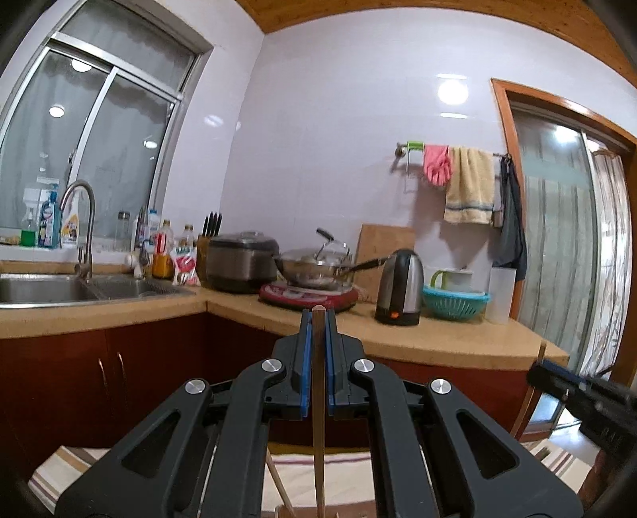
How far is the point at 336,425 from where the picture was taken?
56.1cm

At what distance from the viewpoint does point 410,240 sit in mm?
1036

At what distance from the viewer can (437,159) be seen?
35.77 inches

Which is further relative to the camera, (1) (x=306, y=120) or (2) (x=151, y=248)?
(1) (x=306, y=120)

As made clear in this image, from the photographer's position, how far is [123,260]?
0.882 meters

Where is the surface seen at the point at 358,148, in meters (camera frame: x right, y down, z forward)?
(0.203, -0.563, 1.171)

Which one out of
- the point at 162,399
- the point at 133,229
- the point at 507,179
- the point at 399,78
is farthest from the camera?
the point at 399,78

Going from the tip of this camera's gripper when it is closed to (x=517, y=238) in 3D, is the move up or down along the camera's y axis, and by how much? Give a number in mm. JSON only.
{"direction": "up", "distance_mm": 114}

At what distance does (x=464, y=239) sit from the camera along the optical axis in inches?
38.03

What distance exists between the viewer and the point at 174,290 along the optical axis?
2.581 feet

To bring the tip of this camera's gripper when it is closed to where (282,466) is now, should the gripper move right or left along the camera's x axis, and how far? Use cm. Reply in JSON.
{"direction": "left", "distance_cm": 6.7}

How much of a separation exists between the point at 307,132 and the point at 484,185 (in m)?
0.987

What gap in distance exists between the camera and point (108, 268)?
31.44 inches

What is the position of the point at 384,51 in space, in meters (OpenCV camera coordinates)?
(0.419, -1.318, 1.121)

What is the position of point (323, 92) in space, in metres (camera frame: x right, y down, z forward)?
(0.029, -1.008, 1.260)

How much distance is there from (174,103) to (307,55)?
38.48 inches

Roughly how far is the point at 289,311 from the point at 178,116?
4.355 ft

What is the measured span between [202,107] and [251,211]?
764mm

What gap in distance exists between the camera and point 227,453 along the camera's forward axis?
0.135ft

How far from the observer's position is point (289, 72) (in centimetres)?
136.8

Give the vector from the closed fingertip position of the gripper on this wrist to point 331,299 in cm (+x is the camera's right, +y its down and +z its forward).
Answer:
(4.1, 10.0, 65.1)

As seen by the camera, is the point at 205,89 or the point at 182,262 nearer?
the point at 182,262

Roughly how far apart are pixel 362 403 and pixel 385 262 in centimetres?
67.2

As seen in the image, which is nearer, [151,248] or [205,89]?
[151,248]

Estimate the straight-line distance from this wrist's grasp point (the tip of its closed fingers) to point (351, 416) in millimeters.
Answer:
69

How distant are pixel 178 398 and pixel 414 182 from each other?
1187 mm

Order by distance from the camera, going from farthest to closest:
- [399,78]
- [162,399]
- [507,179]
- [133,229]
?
[399,78]
[133,229]
[507,179]
[162,399]
